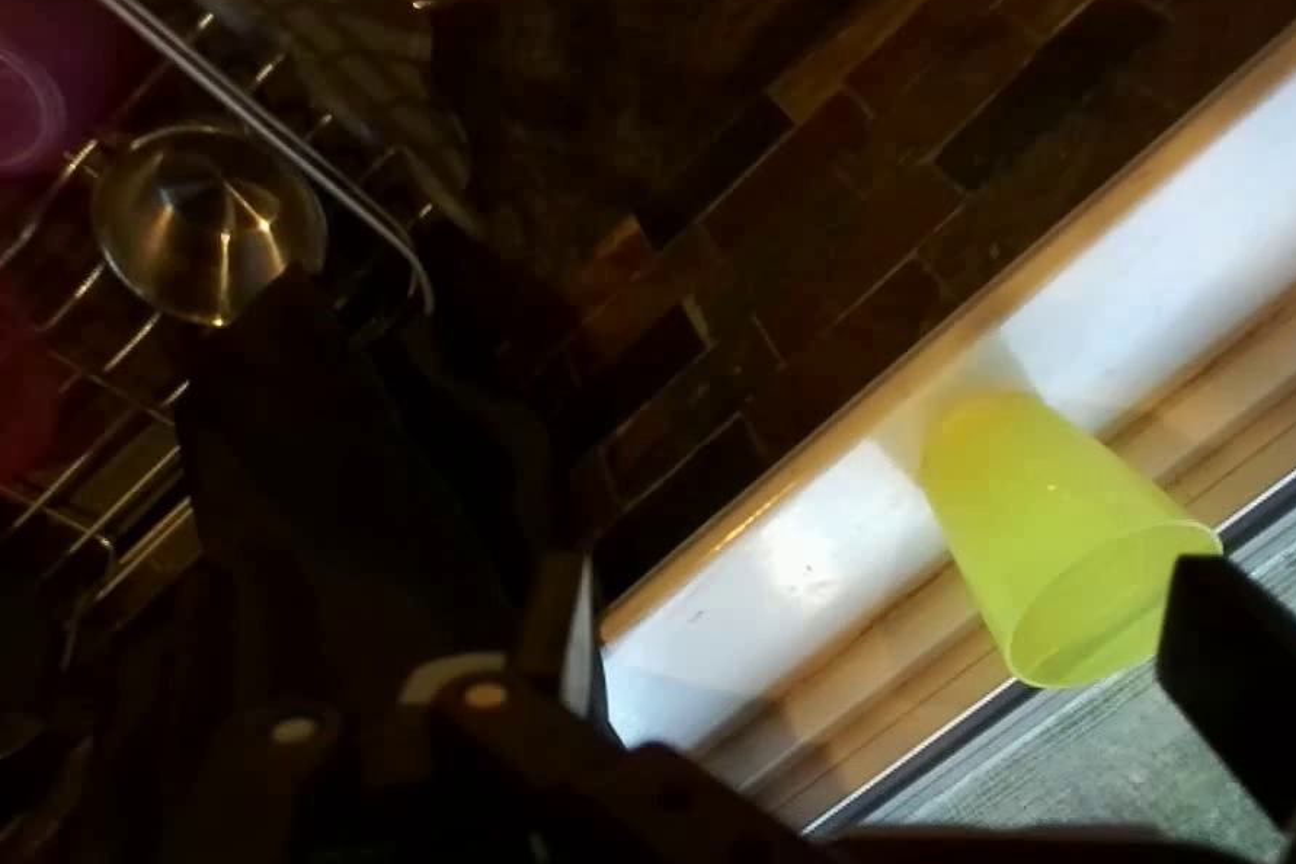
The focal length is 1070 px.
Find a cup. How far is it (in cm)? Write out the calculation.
Location: (1066, 533)
Endpoints: (983, 617), (1110, 453)
Size in pixels = sqrt((1110 - 983)^2 + (617 - 453)^2) = 207 px
Real size ≈ 6.6 cm
Depth = focal length * real size / size in pixels = 1070 * 6.6 / 207 = 34.1 cm
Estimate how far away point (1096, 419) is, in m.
0.410
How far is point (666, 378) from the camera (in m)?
0.512
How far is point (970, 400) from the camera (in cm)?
38.7
